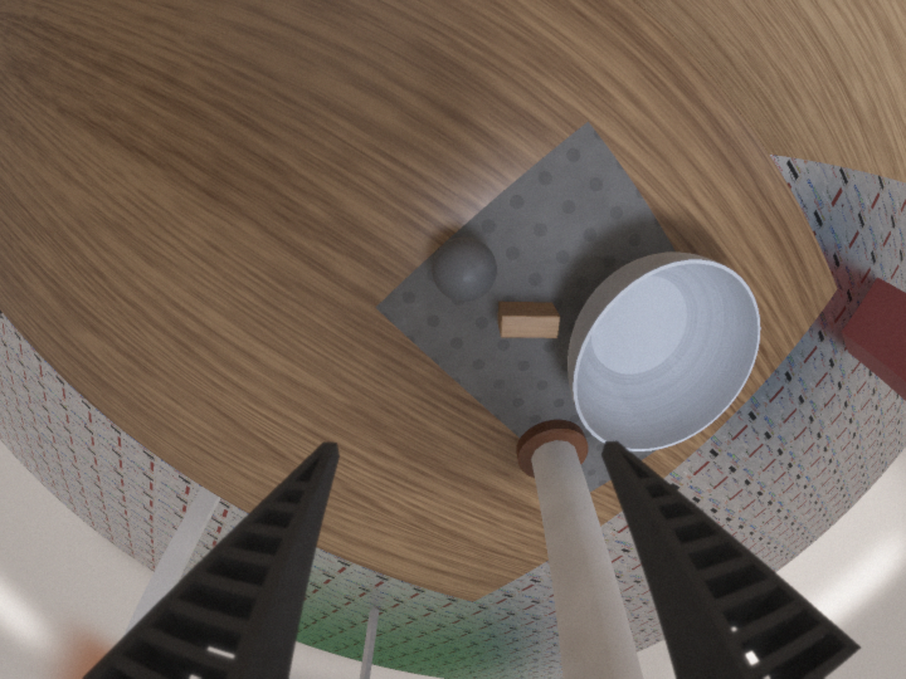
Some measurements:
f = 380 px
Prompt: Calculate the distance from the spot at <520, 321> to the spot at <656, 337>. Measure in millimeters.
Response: 171 millimetres

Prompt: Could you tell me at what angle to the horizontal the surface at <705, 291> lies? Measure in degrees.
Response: 52°

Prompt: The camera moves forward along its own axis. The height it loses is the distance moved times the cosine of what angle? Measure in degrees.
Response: 27°

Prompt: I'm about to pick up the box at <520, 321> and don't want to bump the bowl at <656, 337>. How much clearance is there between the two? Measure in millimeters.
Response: 13 millimetres

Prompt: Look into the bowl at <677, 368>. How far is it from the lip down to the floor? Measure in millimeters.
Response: 85 millimetres

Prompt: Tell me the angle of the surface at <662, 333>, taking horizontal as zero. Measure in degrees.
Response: 0°

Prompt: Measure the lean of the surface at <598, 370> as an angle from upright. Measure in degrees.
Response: 49°

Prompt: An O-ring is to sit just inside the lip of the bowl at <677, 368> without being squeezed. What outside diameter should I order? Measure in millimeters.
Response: 197 millimetres

